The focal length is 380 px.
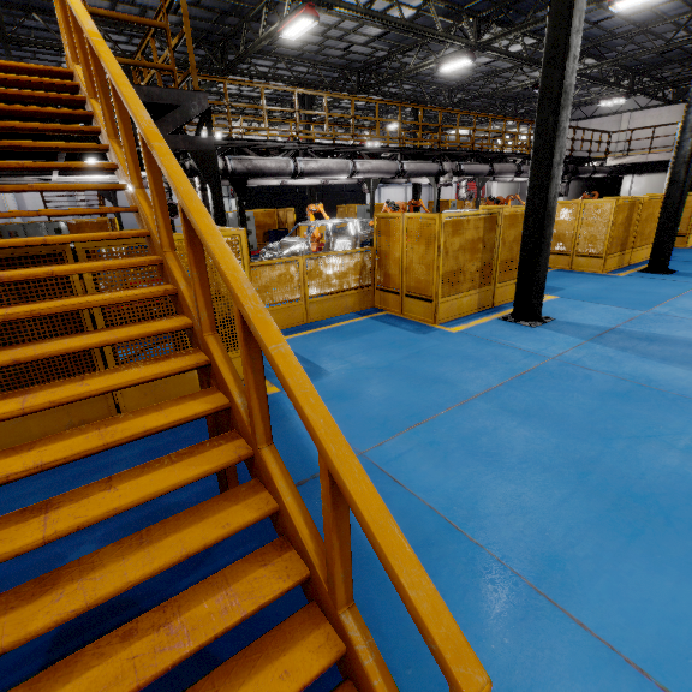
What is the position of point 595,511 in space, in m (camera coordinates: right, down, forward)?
(2.13, 1.41, 3.31)

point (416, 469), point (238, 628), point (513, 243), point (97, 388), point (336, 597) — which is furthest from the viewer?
point (513, 243)

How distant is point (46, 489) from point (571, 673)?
4.58 metres

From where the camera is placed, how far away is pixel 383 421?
476 centimetres

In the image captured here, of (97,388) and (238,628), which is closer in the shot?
(97,388)

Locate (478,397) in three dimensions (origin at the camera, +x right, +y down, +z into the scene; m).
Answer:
(1.80, 0.69, 5.23)

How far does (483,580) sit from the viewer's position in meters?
2.76

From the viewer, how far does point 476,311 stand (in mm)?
8968

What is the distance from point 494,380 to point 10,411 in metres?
5.39

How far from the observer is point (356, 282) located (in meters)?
9.21

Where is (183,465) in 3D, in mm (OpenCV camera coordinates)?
(-927, 680, 2188)

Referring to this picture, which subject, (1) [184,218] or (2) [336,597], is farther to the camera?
(1) [184,218]

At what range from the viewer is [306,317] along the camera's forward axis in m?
8.65

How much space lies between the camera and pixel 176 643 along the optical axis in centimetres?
168

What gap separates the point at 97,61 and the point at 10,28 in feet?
58.3

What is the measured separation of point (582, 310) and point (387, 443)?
6.89m

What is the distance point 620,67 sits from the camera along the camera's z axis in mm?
22075

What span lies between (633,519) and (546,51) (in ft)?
24.3

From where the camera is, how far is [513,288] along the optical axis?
31.7 feet

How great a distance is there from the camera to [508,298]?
31.7 feet

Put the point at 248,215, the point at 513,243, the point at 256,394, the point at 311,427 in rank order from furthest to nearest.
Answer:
the point at 248,215, the point at 513,243, the point at 256,394, the point at 311,427

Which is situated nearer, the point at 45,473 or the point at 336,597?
the point at 336,597

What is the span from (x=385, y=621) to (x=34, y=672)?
2.14m
